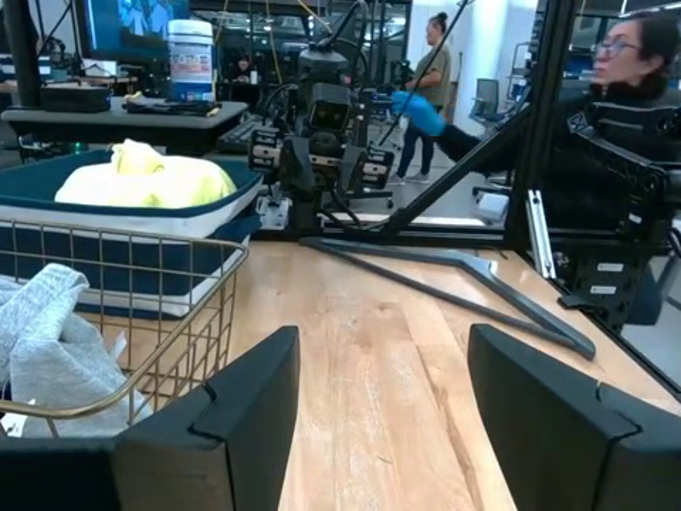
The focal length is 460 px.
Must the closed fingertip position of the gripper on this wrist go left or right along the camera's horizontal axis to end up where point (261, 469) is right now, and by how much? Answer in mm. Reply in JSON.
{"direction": "left", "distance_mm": 22}

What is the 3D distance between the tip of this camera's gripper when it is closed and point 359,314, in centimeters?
43.6

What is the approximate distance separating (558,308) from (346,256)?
0.300 metres

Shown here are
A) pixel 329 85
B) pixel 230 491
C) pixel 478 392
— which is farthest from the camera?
pixel 329 85

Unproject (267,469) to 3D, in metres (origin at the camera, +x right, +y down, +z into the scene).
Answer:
(-0.012, 0.036, 0.076)

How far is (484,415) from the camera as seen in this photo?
9.7cm

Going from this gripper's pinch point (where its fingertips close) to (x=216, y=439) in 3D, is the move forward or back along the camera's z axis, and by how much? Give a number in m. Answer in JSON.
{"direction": "back", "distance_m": 0.051}

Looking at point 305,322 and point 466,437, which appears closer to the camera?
point 466,437

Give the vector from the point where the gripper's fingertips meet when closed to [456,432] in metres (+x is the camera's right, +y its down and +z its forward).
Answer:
(0.083, 0.122, 0.257)

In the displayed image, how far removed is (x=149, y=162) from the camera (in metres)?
0.509

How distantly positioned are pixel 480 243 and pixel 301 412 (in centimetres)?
51.2

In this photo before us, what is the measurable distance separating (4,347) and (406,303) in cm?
41.8

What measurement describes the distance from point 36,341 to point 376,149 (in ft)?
1.416

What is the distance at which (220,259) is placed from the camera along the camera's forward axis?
495 mm

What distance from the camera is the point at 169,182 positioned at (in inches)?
19.19

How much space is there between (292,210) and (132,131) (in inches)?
20.30

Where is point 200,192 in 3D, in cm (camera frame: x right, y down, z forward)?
(-15.6, -7.0, 51.3)

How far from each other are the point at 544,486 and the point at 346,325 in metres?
0.444

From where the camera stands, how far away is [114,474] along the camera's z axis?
3.6 centimetres

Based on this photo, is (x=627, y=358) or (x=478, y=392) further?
(x=627, y=358)

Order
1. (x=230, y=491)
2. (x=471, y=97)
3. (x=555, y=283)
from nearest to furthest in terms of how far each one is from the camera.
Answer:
(x=230, y=491)
(x=555, y=283)
(x=471, y=97)

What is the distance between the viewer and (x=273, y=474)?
0.265ft

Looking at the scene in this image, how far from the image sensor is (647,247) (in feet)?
2.598

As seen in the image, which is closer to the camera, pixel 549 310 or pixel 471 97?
pixel 549 310

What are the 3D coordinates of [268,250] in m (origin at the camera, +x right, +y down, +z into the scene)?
(-0.112, -0.007, 0.719)

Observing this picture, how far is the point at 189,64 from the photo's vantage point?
115.8cm

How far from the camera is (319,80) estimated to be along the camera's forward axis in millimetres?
595
